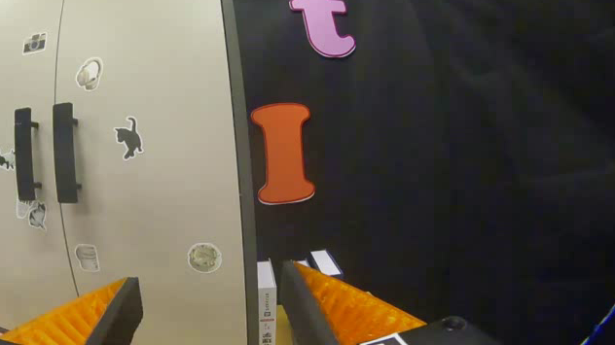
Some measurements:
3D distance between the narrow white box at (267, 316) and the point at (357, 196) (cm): 49.5
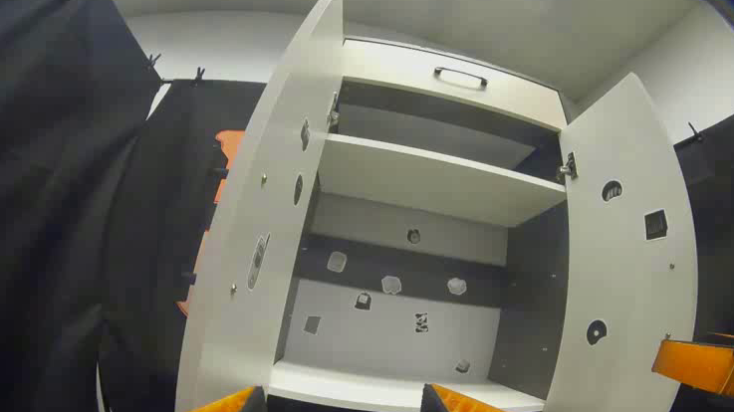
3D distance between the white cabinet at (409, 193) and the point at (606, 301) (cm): 46.6
